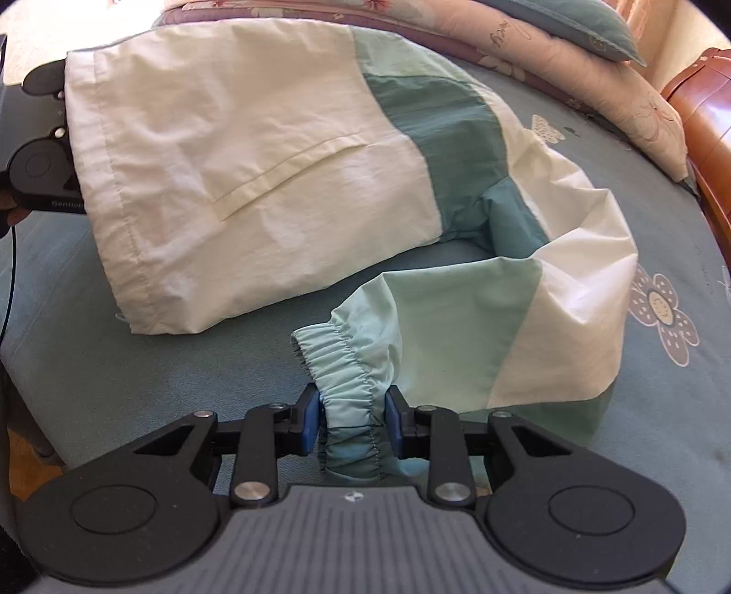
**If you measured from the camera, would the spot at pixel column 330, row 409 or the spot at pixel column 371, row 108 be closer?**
The spot at pixel column 330, row 409

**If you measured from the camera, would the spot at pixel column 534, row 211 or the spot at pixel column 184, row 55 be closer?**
The spot at pixel column 184, row 55

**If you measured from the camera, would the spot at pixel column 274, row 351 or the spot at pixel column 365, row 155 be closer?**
The spot at pixel column 274, row 351

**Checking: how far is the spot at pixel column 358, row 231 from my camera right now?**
257 mm

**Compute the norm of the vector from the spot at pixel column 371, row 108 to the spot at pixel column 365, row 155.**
63 mm

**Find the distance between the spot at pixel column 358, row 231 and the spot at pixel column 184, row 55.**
209 mm

